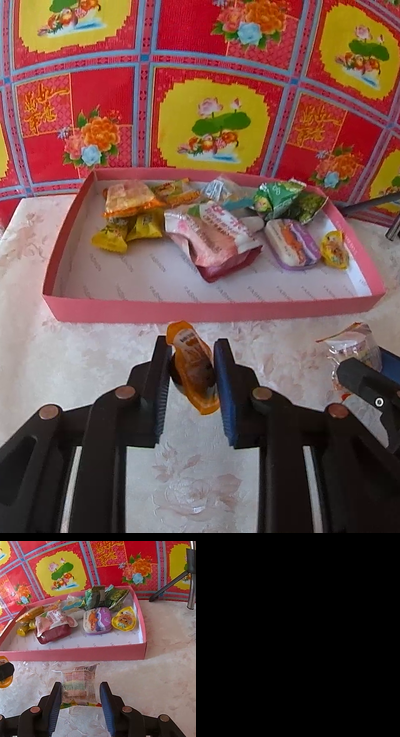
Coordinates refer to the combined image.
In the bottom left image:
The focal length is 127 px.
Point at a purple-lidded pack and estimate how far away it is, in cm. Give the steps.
Pixel: (97, 620)
Endpoints: (83, 623), (111, 618)
Size in the image = √((111 − 83)² + (623 − 618)²) = 28 px
Actual size ≈ 4.7 cm
Distance = focal length × actual size / size in the image = 127 × 4.7 / 28 = 21.3 cm
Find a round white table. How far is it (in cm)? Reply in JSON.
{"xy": [175, 679], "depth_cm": 12.2}
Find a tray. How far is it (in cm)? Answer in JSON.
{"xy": [69, 655], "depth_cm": 16.9}
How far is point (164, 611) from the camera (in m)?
0.20
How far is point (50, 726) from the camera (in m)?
0.07
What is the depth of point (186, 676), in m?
0.12
